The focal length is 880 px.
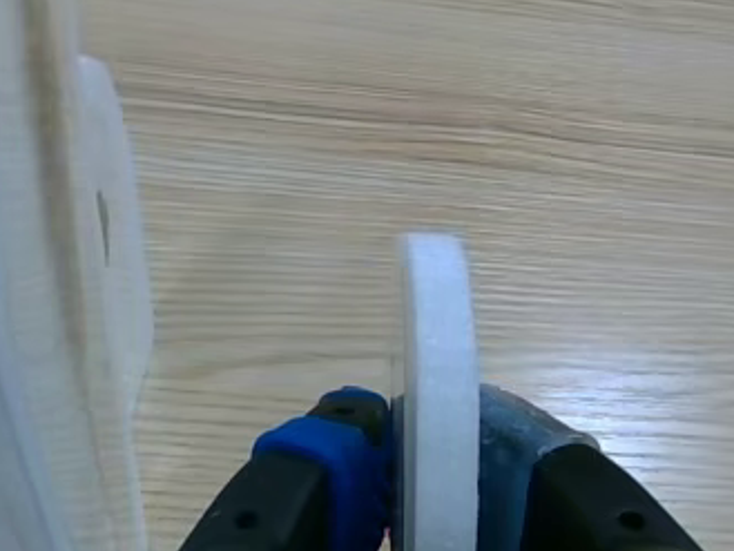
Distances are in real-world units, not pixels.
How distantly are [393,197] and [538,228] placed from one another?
41 mm

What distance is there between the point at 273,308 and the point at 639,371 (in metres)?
0.091

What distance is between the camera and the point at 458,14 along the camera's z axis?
316 mm

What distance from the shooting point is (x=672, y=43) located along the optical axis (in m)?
0.325

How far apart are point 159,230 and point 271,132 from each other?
5.1cm

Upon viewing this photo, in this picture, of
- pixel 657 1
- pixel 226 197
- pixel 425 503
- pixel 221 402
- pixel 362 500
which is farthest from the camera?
pixel 657 1

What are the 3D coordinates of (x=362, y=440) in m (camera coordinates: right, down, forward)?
(-0.001, 0.026, 0.136)

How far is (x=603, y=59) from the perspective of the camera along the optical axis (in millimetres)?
311

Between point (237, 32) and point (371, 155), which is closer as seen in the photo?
point (371, 155)

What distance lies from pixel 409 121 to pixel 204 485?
0.137 metres

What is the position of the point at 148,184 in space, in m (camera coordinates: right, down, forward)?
(-0.058, -0.024, 0.235)

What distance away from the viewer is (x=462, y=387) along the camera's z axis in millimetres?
117

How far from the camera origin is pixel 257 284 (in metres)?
0.216

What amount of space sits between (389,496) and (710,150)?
19.2 cm

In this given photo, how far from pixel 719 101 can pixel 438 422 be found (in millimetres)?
231

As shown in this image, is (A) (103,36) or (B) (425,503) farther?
(A) (103,36)

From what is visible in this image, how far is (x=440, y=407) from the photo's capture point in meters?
0.115

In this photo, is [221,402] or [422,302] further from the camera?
[221,402]

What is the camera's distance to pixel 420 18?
1.019 ft

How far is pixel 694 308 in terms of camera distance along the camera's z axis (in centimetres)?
23.4

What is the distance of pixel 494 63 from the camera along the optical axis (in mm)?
299

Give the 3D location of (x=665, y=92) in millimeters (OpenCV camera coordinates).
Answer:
(99, -60, 303)

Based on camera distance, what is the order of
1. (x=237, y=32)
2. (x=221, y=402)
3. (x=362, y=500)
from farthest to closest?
1. (x=237, y=32)
2. (x=221, y=402)
3. (x=362, y=500)
